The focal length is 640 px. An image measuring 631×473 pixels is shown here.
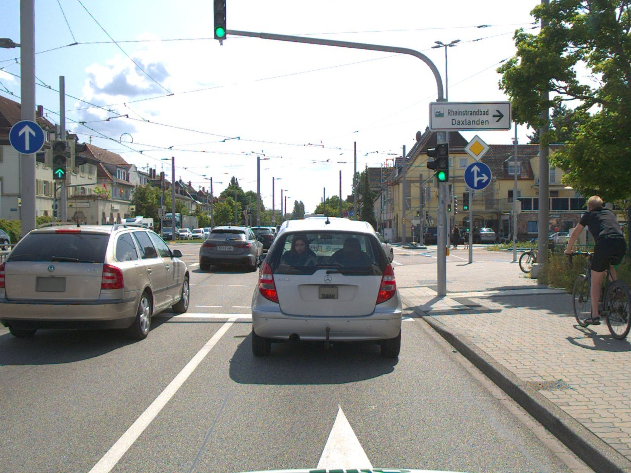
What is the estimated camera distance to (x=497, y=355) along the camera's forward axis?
7.01 meters

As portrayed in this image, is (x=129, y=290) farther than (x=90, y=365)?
Yes

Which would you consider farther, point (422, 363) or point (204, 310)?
point (204, 310)

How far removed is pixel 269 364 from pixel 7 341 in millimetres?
3172

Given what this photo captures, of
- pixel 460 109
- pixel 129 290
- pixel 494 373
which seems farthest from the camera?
pixel 460 109

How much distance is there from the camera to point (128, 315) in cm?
769

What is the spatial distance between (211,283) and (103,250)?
933 centimetres

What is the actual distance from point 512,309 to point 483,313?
1.87 ft

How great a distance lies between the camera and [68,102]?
39.1ft

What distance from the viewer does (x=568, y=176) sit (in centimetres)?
1731

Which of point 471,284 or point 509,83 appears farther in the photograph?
point 509,83

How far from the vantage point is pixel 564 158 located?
1730 centimetres

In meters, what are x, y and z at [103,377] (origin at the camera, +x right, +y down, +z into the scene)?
(-2.16, 1.37, 6.52)

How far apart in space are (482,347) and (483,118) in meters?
7.71

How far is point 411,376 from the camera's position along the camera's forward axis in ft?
21.5

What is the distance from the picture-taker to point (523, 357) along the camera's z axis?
6.93m

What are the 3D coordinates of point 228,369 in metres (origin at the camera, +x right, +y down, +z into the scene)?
(-0.94, 1.37, 6.91)

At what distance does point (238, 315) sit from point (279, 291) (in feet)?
13.1

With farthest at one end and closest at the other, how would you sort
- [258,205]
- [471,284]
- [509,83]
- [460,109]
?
[258,205] > [509,83] > [471,284] > [460,109]

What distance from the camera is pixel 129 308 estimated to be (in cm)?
771

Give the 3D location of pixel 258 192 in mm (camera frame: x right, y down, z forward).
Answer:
(-6222, -4501, 69071)

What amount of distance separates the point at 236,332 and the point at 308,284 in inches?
105

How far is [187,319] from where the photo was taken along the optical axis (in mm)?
10161
